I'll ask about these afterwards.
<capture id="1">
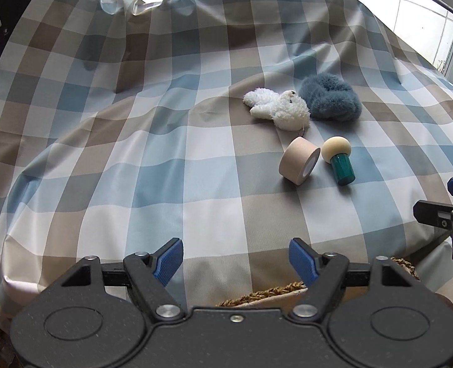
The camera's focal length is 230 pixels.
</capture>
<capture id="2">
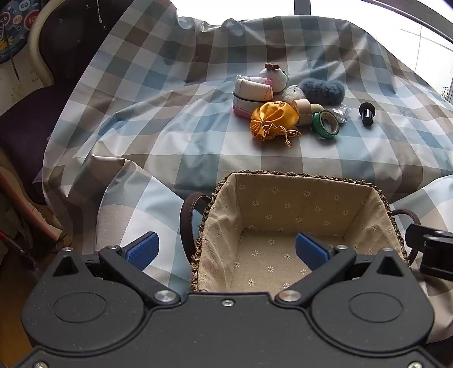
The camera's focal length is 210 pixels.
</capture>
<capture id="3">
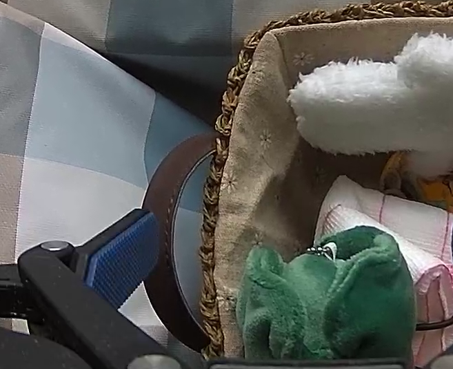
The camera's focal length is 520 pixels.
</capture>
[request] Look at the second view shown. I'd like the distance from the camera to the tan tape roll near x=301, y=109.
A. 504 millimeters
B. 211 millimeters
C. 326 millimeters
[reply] C.
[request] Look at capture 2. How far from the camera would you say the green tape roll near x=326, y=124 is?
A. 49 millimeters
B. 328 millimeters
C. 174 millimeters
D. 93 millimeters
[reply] B.
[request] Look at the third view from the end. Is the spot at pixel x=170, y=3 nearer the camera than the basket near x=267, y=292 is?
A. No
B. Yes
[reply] A.
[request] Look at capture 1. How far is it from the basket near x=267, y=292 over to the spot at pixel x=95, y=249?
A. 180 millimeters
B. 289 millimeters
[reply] A.
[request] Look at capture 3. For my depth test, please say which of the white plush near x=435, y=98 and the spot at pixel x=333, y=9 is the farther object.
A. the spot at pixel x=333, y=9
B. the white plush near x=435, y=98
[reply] A.
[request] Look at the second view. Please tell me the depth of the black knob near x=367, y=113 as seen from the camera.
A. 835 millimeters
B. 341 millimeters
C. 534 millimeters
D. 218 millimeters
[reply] B.
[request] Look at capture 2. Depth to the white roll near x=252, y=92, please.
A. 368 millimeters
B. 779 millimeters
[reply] A.
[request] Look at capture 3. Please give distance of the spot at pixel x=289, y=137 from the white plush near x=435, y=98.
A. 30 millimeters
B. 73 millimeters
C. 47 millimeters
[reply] B.
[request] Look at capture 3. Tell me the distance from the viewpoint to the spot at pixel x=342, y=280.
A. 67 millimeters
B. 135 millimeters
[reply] B.
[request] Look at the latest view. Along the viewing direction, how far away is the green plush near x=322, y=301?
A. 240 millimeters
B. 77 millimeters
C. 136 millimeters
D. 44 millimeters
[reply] C.
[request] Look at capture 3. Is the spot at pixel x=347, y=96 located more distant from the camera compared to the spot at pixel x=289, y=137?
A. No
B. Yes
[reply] A.
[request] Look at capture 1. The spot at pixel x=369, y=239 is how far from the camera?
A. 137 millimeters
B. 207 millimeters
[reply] B.
